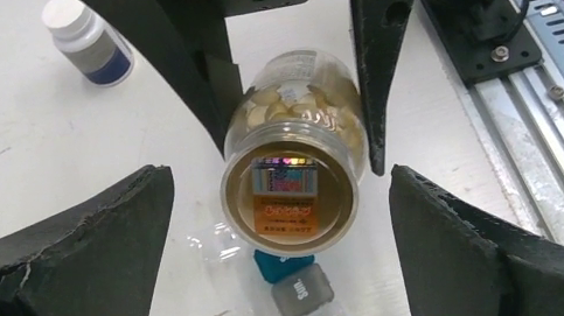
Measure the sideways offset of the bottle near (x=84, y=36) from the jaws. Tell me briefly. 169 millimeters left, roughly.
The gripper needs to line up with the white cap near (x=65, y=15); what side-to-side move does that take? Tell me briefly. Around 181 millimeters left.
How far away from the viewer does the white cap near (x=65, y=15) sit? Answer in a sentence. Its depth is about 380 millimeters.
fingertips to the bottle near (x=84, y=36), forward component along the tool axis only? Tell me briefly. 222 millimeters ahead.
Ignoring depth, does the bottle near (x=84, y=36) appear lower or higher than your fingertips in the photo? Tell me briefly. In the photo, the bottle near (x=84, y=36) appears higher than the fingertips.
